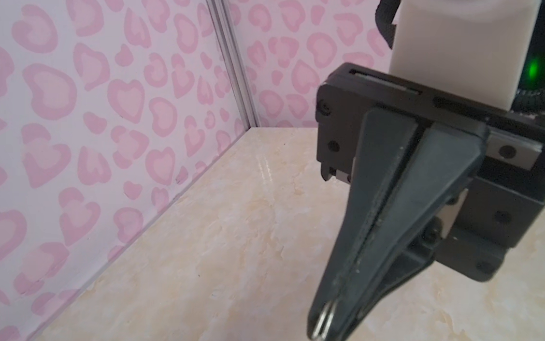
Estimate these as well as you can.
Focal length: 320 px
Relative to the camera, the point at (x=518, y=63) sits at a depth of 11 cm.
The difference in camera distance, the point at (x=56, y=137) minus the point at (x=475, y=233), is 39 cm.
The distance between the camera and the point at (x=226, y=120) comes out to 85 cm.
